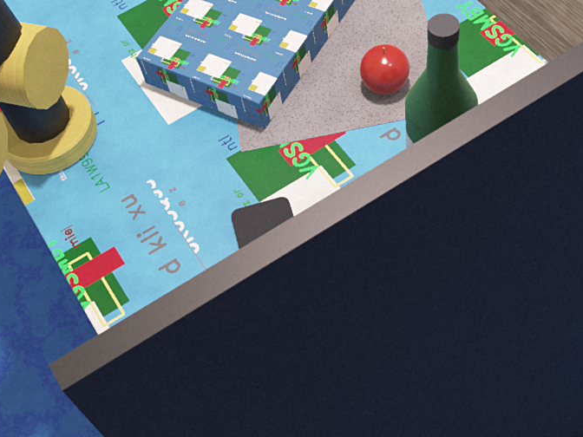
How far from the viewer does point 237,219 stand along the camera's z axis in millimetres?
1111

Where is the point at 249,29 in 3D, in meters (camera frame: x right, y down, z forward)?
(-0.057, -0.255, 1.217)

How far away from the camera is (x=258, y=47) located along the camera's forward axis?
119.7 centimetres

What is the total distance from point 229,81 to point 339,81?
0.15 m

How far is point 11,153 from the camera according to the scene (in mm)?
1177

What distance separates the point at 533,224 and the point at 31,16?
0.91 m

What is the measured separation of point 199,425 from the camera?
0.67 m

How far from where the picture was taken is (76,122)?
1.19 m

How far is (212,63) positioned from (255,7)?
0.11 meters

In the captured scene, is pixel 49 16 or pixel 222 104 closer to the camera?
pixel 222 104

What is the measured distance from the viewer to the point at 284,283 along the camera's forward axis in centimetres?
58.4

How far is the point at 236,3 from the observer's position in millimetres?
1246

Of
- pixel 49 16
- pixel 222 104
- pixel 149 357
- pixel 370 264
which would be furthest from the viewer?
pixel 49 16

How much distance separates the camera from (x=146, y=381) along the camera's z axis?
0.57 metres

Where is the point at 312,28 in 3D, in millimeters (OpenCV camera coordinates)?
(28, -254, 1204)

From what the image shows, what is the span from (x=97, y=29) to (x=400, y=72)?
468 mm

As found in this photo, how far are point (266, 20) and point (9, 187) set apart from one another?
1041mm

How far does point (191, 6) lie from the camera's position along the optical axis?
1254 millimetres

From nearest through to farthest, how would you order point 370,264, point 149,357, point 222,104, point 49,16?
point 149,357, point 370,264, point 222,104, point 49,16

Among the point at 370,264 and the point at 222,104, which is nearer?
the point at 370,264

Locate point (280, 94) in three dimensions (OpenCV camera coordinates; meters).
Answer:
(-0.014, -0.163, 1.193)

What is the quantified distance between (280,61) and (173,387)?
66.4 centimetres
